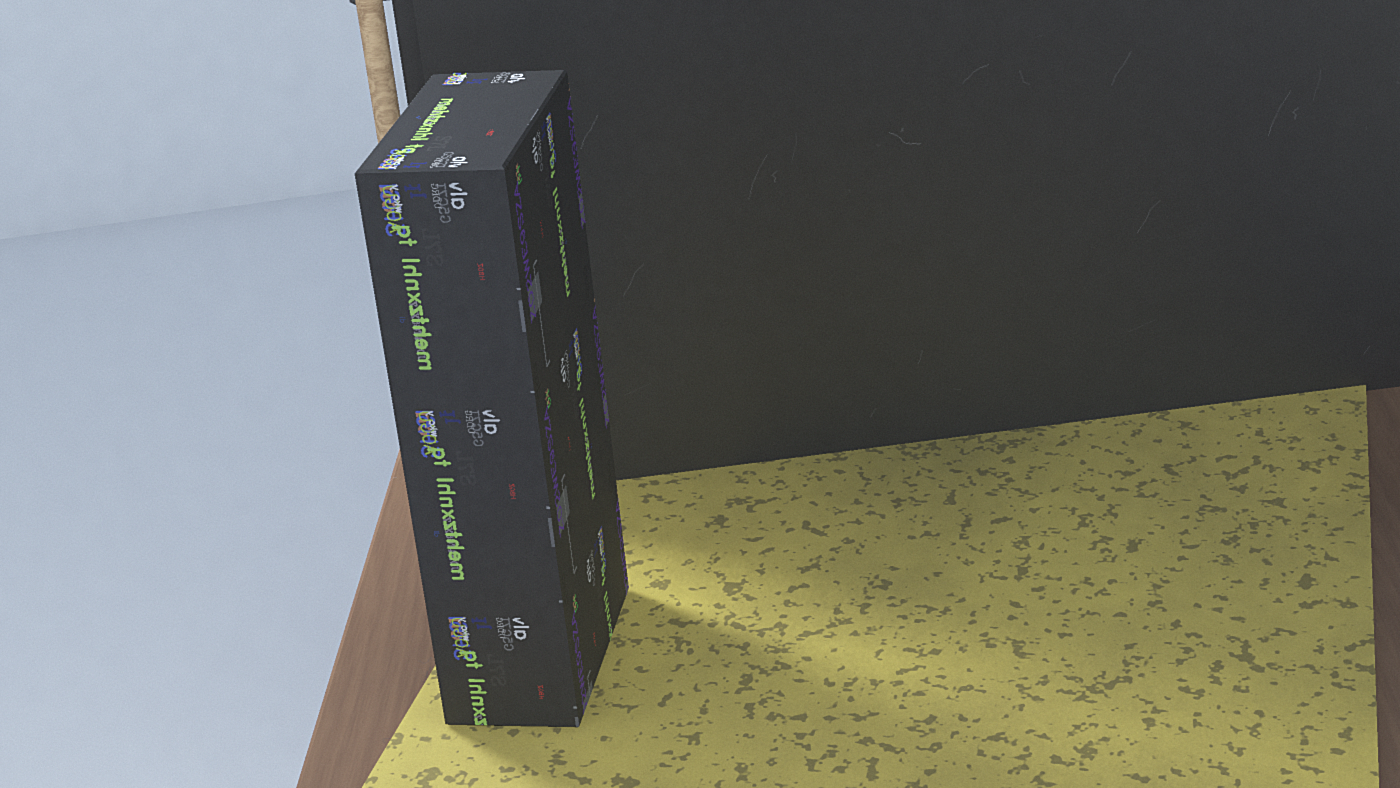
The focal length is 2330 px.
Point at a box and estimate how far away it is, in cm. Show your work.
Pixel: (498, 392)
Edge pixels: (455, 74), (532, 725)
Span in pixels = √((532 − 455)² + (725 − 74)²) = 656 px
True span ≈ 19.5 cm
Depth = focal length × true span ÷ span in pixels = 2330 × 19.5 ÷ 656 = 69.3 cm
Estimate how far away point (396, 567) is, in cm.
80.2
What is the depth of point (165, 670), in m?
2.54
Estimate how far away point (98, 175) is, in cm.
375.8
